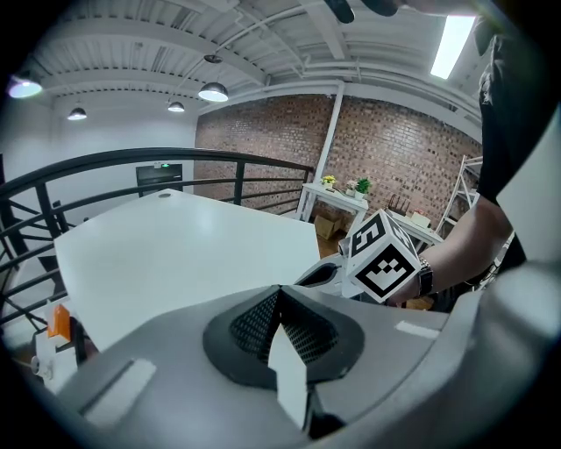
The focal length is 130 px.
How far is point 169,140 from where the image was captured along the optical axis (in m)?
3.713

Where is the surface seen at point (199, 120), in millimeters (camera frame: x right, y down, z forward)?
(-3400, -4228, 4203)

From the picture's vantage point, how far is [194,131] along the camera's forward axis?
4362 millimetres

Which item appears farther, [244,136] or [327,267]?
[244,136]

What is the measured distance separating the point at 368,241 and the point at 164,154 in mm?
1013

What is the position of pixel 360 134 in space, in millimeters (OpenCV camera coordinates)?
(1317, -1445, 1765)

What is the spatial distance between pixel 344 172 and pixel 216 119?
14.566ft

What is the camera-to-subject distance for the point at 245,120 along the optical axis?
9.726ft

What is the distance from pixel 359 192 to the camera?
1483 mm

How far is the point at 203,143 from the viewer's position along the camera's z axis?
14.026ft

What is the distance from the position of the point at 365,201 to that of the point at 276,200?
73.86 inches

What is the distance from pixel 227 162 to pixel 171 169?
308.0 cm

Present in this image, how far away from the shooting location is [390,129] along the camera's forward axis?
1.485 m

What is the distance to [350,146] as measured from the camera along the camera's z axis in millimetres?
1915

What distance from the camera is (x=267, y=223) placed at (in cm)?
50.6

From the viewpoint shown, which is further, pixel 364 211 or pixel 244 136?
pixel 244 136

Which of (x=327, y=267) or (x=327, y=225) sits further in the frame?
(x=327, y=225)

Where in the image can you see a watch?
[425, 280]
